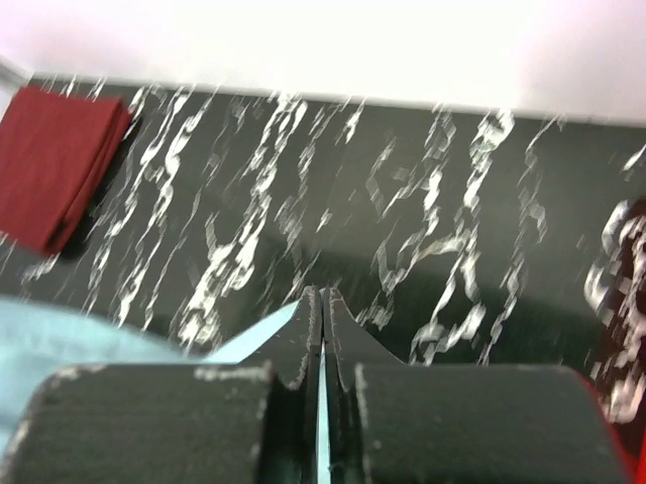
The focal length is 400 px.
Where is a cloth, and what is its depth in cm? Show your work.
Pixel: (59, 140)
Opposite edges: (9, 234), (77, 98)
Apparent size = sqrt((77 - 9)^2 + (234 - 98)^2) = 152 px
Real size ≈ 20.7 cm
Depth = focal length * real size / apparent size = 400 * 20.7 / 152 = 54.5 cm
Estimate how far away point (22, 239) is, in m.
0.504
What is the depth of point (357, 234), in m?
0.362
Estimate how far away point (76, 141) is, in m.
0.518
